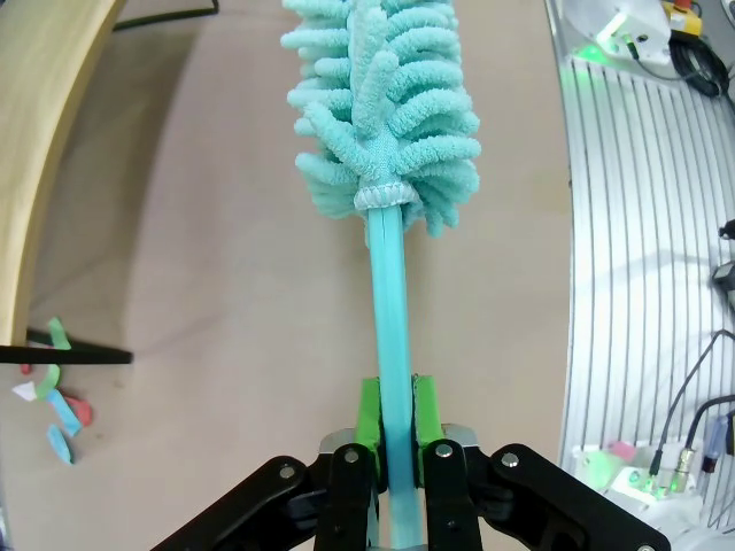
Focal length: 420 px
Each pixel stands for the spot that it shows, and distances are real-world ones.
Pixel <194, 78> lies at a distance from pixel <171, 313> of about 25.1 cm.
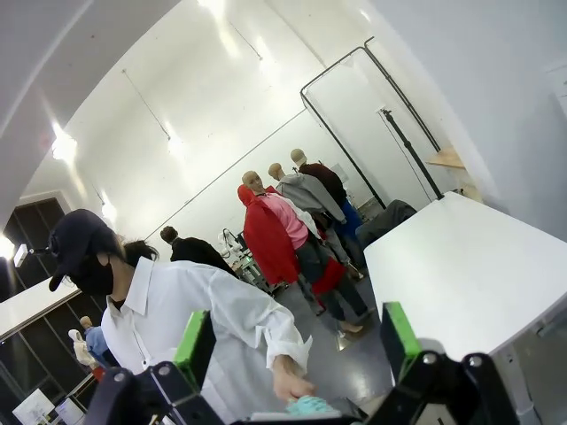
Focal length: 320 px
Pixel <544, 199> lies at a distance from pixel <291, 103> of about 462.4 cm.
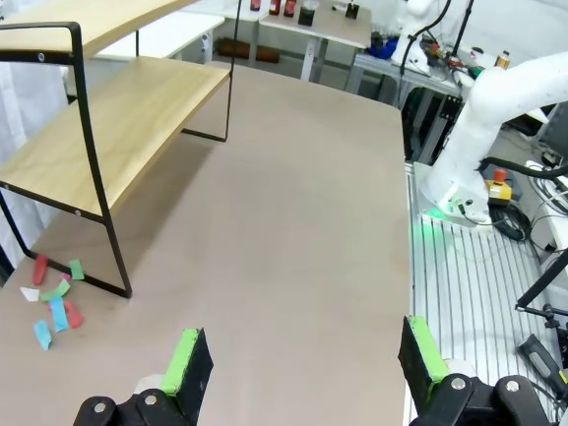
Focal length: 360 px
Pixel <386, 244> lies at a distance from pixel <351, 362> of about 23.4 cm.
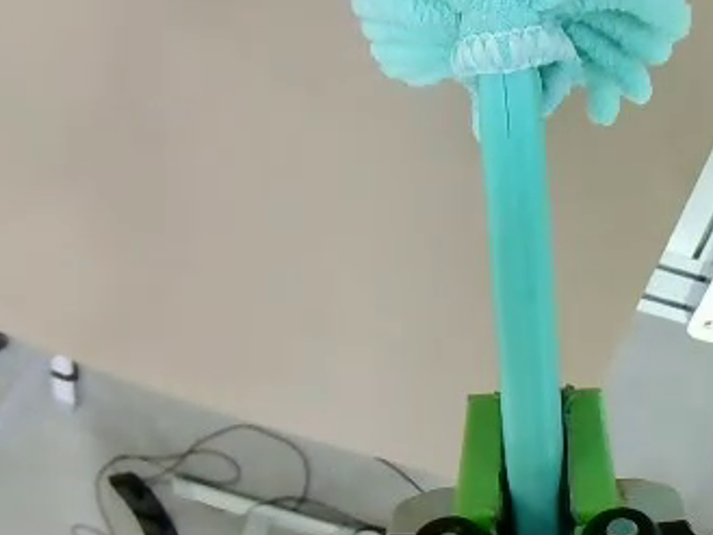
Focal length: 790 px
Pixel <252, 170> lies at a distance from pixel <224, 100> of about 4.2 cm.
